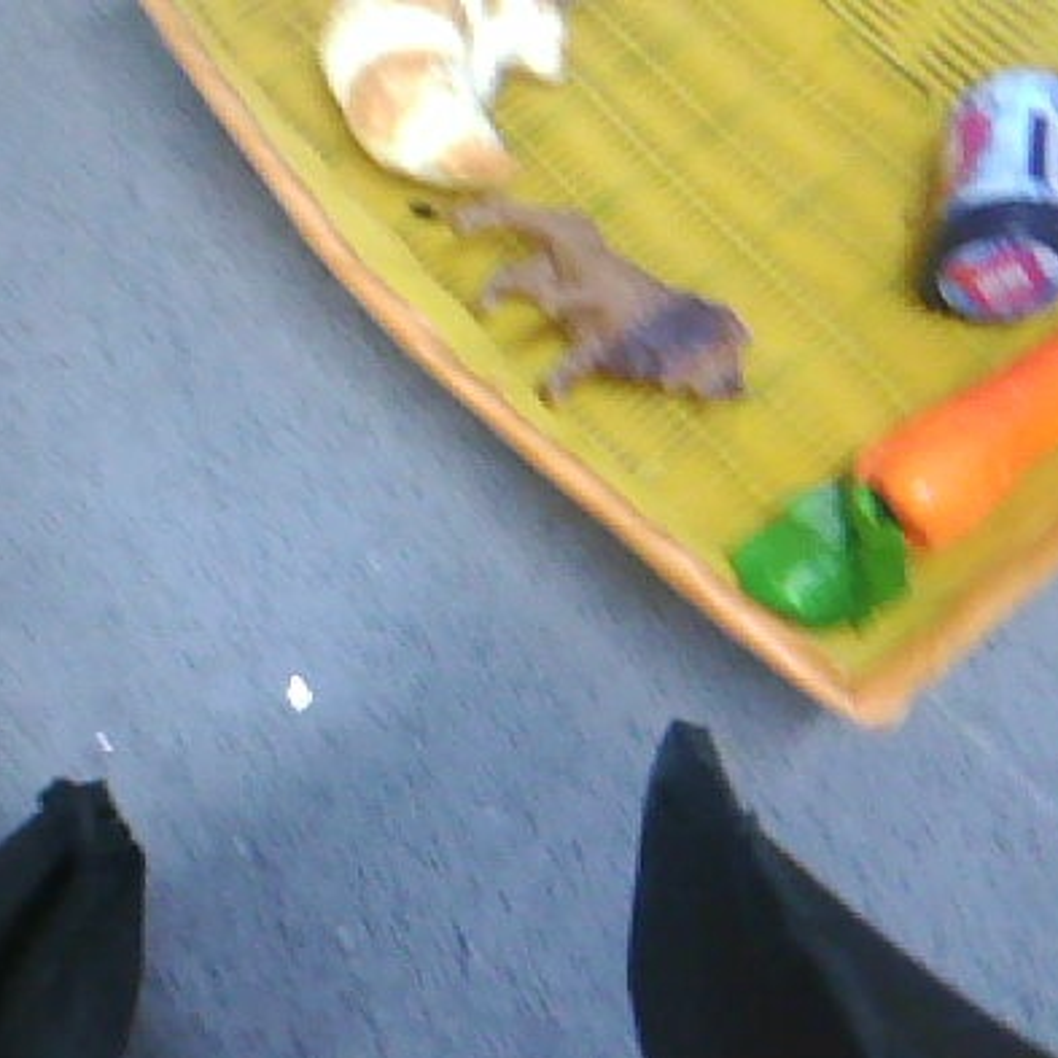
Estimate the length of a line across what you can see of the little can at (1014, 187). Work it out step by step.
True size ≈ 9.0 cm
Opposite edges: (994, 322), (1032, 67)
Size in pixels = √((1032 − 994)² + (322 − 67)²) = 258 px
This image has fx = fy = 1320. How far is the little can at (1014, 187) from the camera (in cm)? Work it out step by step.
Distance from the camera = focal length × true size ÷ size in pixels = 1320 × 9.0 ÷ 258 = 46.0 cm
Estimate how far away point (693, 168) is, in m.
0.500
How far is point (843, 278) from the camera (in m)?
0.478
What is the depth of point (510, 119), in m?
0.506
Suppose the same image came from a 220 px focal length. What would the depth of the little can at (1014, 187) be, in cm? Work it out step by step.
Distance from the camera = focal length × true size ÷ size in pixels = 220 × 9.0 ÷ 258 = 7.7 cm
